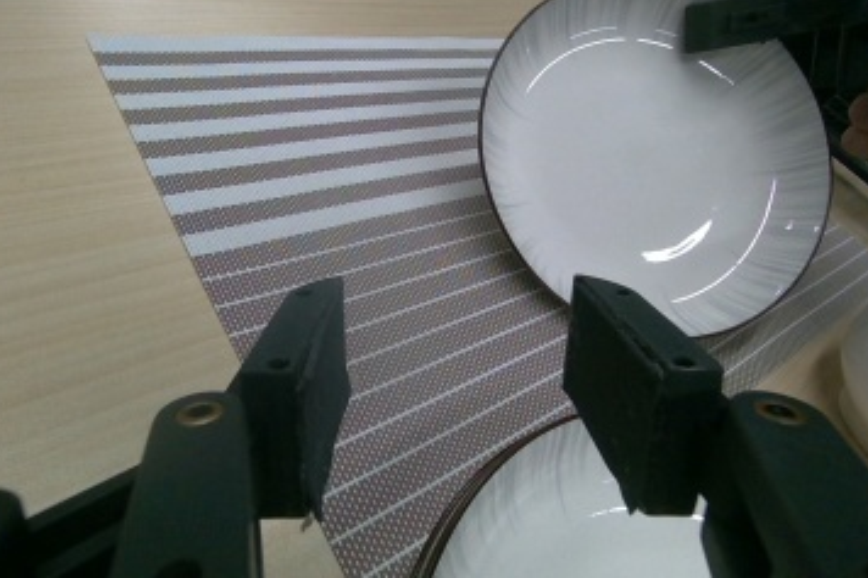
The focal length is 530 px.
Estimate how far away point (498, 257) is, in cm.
25.7
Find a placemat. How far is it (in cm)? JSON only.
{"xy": [293, 176], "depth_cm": 24.5}
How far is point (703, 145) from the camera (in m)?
0.280
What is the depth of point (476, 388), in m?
0.206
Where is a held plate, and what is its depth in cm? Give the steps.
Pixel: (654, 164)
Edges: (483, 164), (830, 164)
Size in pixels = 830 - 483 = 347 px
Real size: about 17.8 cm
Depth = focal length * real size / size in pixels = 530 * 17.8 / 347 = 27.2 cm
